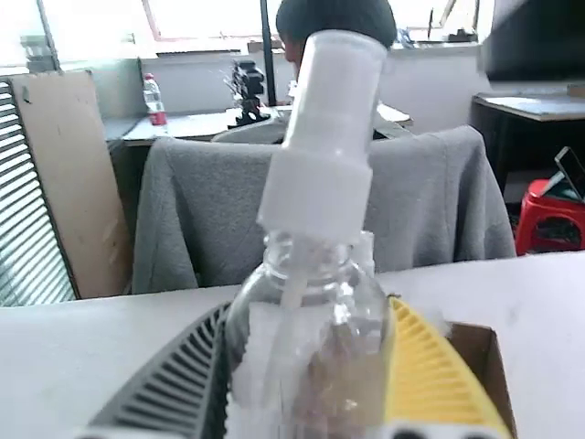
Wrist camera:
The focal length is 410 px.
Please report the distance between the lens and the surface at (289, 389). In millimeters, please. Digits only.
124
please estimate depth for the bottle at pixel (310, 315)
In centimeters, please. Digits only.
12.2
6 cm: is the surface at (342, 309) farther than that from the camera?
Yes
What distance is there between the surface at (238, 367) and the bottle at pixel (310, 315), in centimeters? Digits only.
2.9
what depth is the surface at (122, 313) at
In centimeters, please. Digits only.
52.4
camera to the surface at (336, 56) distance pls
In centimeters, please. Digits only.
11.5
